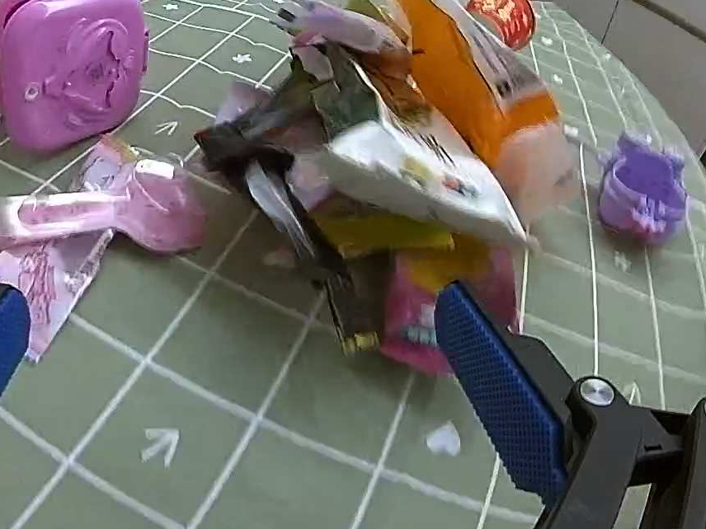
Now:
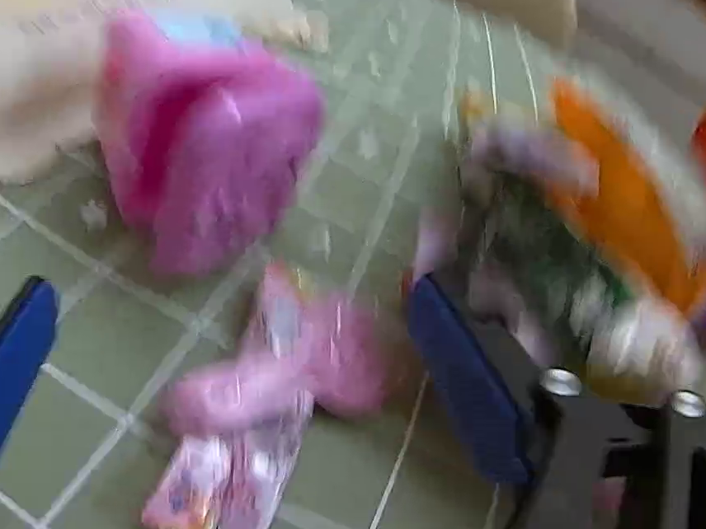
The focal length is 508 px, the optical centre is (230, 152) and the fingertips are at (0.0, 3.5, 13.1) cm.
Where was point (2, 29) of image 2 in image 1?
out of view
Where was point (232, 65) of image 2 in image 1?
out of view
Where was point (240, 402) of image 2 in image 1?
[42, 224]
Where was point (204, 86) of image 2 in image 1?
out of view
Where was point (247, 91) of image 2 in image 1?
[63, 0]
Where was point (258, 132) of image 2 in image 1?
[71, 31]
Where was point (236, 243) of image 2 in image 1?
[79, 123]
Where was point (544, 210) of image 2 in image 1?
[341, 65]
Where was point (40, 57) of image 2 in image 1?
out of view
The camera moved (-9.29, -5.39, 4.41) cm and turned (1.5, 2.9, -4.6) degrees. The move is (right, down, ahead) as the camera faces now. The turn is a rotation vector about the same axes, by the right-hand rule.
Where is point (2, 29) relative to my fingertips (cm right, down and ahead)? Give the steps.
Same point in image 1: out of view, so can't triangulate
Estimated depth ≈ 23.5 cm
Right of the camera ≈ -11.7 cm
Down from the camera ≈ -6.3 cm
From the fingertips = (right, down, depth) - fingertips = (-11.7, -6.3, 23.5) - (0.0, 3.5, 13.1) = (-11.7, -9.8, 10.4) cm
Between the fingers? no
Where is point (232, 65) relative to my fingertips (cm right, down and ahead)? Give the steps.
Same point in image 1: out of view, so can't triangulate
Estimated depth ≈ 19.0 cm
Right of the camera = (x - centre x) · depth / focal length = (232 - 230) · 19.0 / 508 = 0.1 cm
Down from the camera = (y - centre y) · depth / focal length = (65 - 152) · 19.0 / 508 = -3.3 cm
From the fingertips = (right, down, depth) - fingertips = (0.1, -3.3, 19.0) - (0.0, 3.5, 13.1) = (0.1, -6.8, 5.9) cm
Between the fingers? no
